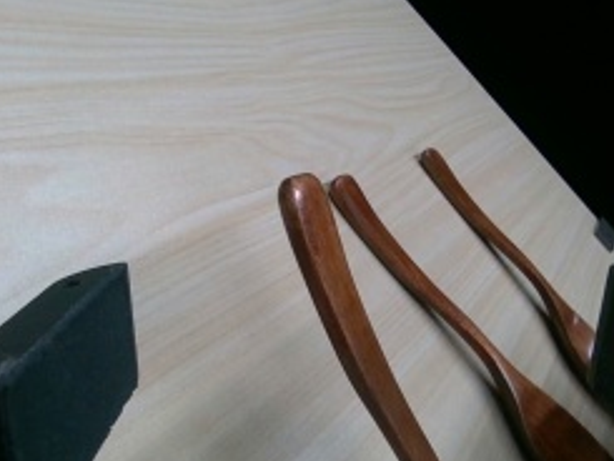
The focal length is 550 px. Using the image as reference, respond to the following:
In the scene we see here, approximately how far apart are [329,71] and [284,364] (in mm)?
202

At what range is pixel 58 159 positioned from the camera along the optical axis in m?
0.167

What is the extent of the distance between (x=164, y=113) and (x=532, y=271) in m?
0.210

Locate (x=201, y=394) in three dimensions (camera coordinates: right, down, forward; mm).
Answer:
(-29, 45, 147)

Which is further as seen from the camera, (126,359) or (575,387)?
(575,387)

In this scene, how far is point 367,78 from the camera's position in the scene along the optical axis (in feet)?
1.132

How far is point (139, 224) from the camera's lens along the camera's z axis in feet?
0.559

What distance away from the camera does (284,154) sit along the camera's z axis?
9.51 inches

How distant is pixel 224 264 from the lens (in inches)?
7.12

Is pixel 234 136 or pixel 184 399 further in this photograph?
pixel 234 136

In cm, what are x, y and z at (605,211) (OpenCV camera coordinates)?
(29.4, -1.8, 53.1)

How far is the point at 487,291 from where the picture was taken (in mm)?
274

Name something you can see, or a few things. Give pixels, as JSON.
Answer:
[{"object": "spoons", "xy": [374, 357]}]

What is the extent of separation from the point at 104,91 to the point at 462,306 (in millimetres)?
178

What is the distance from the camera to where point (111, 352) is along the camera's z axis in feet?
0.285

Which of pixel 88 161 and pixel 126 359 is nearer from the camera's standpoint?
pixel 126 359

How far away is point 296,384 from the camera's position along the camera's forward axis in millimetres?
169
